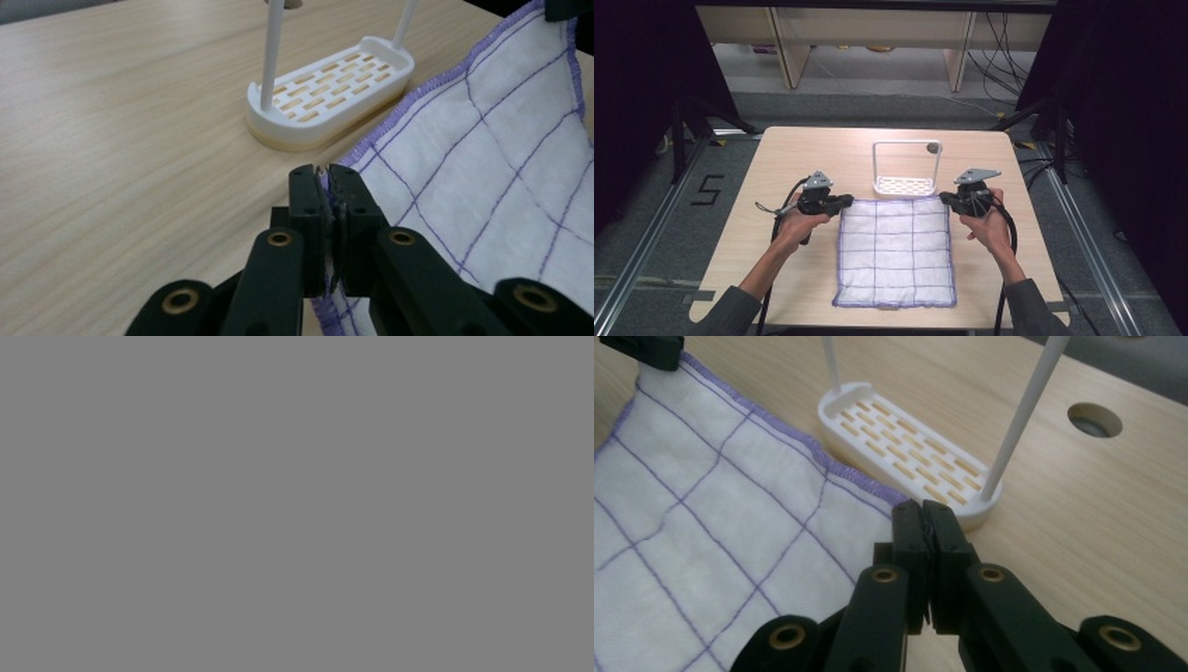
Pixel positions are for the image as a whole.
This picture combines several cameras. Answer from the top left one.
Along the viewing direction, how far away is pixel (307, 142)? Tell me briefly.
Estimated at 21.0 centimetres.
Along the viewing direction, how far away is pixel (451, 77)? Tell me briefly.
Estimated at 19.5 centimetres.
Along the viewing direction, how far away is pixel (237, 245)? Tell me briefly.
Estimated at 16.7 centimetres.
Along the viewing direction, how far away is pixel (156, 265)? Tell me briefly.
Estimated at 15.5 centimetres.
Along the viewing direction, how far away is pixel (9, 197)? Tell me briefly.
Estimated at 16.7 centimetres.
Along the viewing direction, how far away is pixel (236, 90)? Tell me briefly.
Estimated at 25.2 centimetres.
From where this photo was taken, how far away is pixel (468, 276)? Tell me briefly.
Estimated at 16.5 centimetres.
